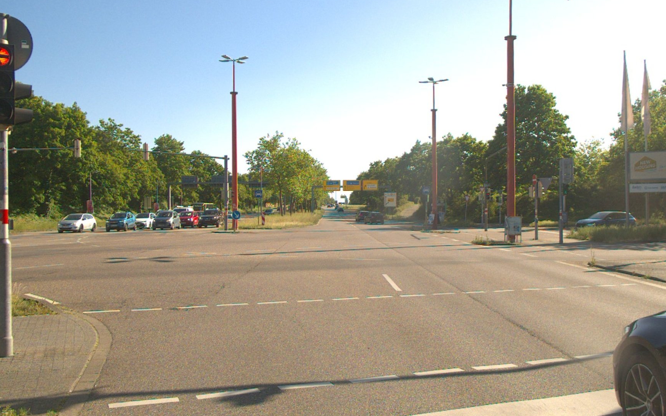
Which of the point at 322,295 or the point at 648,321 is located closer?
the point at 648,321

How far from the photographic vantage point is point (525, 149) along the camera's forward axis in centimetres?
6352

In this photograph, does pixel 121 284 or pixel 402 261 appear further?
pixel 402 261

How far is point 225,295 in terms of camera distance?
11589 mm

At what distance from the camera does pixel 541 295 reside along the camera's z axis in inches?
464

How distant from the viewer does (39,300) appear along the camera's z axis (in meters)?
9.76

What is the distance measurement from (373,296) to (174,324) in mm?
4129

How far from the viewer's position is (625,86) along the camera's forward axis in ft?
116

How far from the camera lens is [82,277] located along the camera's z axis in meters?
14.2

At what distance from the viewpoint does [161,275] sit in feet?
48.6

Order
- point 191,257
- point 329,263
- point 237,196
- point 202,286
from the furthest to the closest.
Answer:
point 237,196 → point 191,257 → point 329,263 → point 202,286

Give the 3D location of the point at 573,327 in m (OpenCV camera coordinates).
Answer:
(3.35, 1.58, 8.64)

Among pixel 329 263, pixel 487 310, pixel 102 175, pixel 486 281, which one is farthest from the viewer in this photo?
pixel 102 175

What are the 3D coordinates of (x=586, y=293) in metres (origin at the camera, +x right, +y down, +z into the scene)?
(4.94, 1.60, 12.13)

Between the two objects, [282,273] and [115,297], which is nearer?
[115,297]

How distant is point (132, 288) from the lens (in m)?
12.5

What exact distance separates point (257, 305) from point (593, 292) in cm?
679

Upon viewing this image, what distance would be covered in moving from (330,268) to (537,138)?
184ft

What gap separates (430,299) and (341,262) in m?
7.70

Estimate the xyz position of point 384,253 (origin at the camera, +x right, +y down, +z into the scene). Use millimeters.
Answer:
(1857, 1562, 22389)

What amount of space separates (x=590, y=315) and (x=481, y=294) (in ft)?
8.39

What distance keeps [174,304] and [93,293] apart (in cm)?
224

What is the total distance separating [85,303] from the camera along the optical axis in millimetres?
10571
